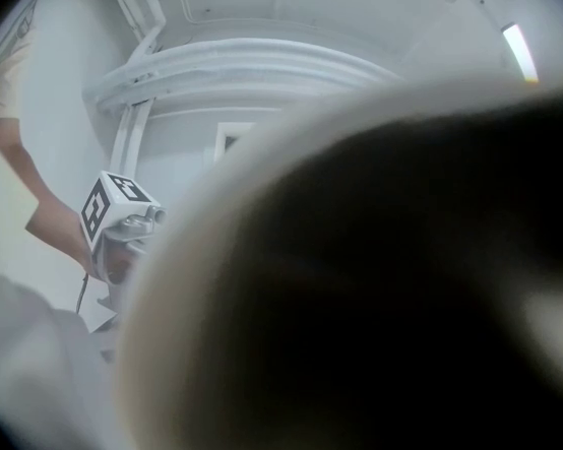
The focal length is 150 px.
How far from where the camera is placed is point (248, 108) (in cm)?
109.8

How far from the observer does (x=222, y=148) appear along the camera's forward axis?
4.062 feet

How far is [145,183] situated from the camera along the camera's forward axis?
103.0 cm

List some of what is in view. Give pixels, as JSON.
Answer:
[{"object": "cloth", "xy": [365, 272]}]

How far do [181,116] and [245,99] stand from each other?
0.578m

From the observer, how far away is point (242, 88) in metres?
1.006

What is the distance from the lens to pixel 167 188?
1046 mm

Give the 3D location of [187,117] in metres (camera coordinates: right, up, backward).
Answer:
(-0.812, 0.929, -1.050)

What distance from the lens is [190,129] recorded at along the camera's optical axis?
41.75 inches

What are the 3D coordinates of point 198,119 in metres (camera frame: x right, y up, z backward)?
(-0.702, 0.894, -1.064)

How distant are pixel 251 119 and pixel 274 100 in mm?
290

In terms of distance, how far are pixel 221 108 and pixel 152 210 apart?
1.374m

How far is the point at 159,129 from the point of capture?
1016 mm

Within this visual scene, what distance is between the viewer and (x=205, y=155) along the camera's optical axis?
3.517ft
